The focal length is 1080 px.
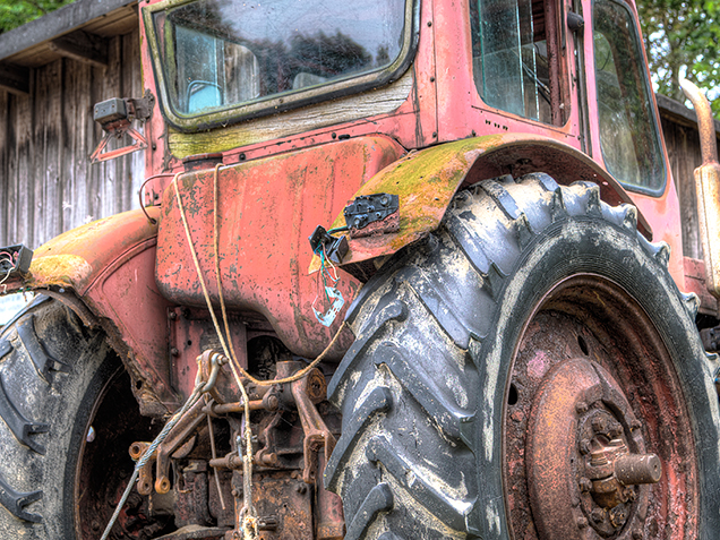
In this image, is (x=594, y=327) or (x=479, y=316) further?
(x=594, y=327)

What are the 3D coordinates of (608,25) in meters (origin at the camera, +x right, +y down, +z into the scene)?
(1.01, -0.99, 4.42)

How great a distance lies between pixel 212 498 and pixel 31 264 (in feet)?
3.26

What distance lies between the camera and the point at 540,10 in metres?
4.01

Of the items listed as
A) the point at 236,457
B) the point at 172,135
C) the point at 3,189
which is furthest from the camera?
the point at 3,189

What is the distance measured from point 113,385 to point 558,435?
1635mm

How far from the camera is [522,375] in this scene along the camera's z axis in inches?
129

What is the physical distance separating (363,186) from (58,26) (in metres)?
5.35

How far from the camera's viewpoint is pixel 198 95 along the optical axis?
4080 mm

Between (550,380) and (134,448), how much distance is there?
1.39 metres

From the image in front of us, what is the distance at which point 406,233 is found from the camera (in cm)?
276

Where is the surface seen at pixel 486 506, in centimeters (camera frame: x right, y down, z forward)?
(31, 59, 265)

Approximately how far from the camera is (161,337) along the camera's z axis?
3.73 meters

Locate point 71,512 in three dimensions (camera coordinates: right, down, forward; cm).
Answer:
(-96, 81, 358)

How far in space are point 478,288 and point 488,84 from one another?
1.00 m

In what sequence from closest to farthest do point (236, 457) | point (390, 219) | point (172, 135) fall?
point (390, 219), point (236, 457), point (172, 135)

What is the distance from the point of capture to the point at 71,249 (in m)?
3.60

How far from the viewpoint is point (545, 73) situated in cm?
395

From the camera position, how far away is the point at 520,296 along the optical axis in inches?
117

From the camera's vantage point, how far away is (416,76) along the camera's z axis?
11.2ft

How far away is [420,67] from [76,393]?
1588 millimetres

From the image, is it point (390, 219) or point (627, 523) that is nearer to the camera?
point (390, 219)

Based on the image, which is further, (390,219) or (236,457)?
(236,457)
